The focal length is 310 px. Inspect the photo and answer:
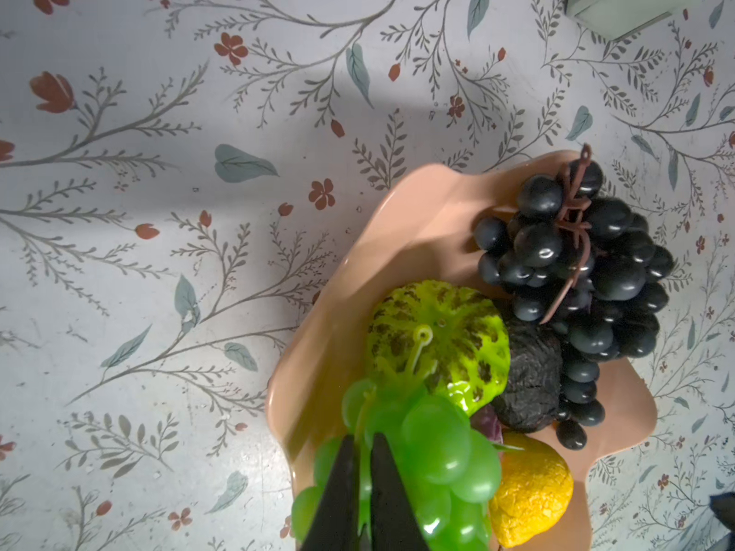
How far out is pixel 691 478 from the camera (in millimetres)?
378

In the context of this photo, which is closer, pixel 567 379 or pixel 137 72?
pixel 137 72

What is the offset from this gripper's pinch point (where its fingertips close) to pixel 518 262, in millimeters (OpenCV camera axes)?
(74, -56, 54)

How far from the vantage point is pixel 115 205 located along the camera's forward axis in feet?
0.485

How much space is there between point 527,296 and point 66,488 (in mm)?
253

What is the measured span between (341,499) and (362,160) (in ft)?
0.540

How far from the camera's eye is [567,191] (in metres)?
0.138

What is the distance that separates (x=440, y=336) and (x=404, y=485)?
0.208ft

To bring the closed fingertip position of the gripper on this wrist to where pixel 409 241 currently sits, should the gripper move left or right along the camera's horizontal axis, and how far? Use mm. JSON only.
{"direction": "right", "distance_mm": 22}

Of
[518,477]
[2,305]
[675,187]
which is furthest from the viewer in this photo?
[675,187]

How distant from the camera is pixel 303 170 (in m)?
0.177

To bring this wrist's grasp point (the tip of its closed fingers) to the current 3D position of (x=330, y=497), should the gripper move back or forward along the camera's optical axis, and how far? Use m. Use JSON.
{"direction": "back", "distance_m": 0.025}

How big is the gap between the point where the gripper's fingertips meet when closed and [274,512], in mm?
147

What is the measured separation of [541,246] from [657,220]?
0.256 metres

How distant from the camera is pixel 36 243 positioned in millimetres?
139

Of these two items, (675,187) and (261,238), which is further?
(675,187)

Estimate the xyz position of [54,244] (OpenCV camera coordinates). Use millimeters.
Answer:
(-146, -13, 141)

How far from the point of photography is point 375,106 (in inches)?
7.41

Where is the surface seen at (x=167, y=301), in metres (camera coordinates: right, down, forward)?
(-0.105, 0.013, 0.161)

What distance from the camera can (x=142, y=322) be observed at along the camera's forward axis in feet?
0.516

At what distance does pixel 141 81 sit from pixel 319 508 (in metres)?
0.185

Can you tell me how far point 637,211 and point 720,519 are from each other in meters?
0.223

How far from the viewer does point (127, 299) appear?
0.505 feet

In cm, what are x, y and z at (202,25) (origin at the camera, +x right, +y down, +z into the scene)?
(-8.2, -11.7, 15.2)

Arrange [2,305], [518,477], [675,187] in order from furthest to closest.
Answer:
[675,187], [518,477], [2,305]

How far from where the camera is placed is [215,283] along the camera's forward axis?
0.168 metres

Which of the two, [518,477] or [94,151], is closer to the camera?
[94,151]
